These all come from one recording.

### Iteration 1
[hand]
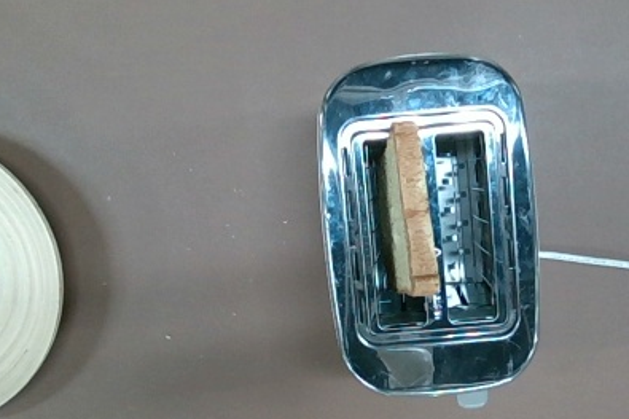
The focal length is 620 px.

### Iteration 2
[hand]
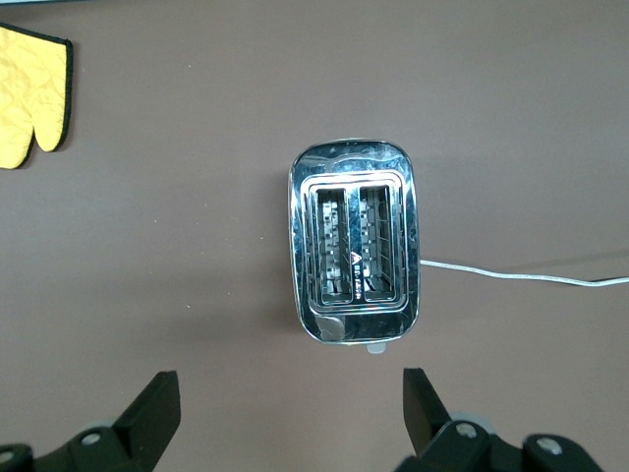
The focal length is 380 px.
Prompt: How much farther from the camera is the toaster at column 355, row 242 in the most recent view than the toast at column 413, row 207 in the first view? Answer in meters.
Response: 0.099 meters

